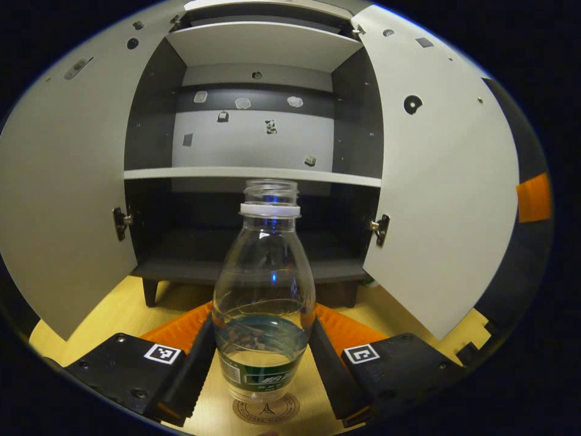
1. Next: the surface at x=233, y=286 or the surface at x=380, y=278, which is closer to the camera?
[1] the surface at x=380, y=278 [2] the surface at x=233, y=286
[2] the surface at x=233, y=286
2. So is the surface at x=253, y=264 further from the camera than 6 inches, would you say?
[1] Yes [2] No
[2] No
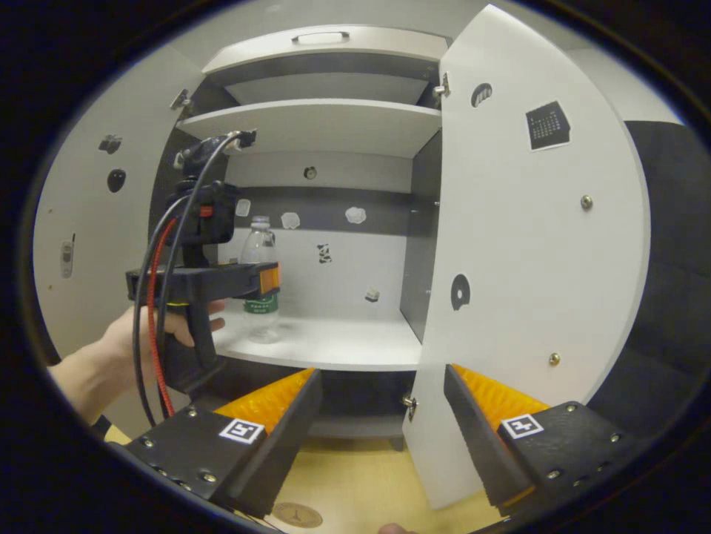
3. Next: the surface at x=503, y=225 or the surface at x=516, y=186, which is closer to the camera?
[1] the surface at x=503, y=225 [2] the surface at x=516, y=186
[2] the surface at x=516, y=186
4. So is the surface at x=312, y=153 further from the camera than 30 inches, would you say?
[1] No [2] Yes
[1] No
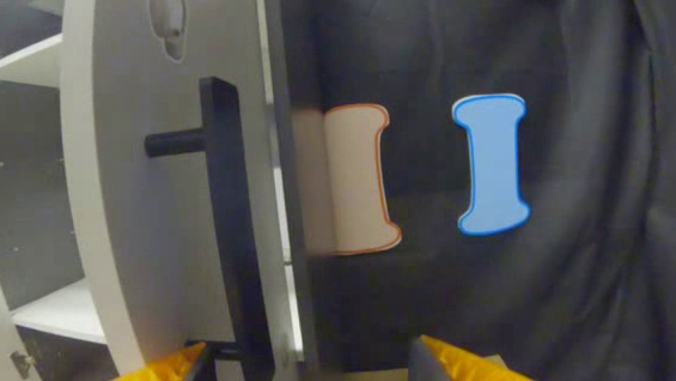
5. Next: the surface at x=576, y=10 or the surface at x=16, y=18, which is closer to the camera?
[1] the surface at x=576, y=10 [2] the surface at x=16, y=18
[2] the surface at x=16, y=18
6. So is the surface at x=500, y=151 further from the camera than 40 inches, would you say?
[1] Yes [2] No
[2] No
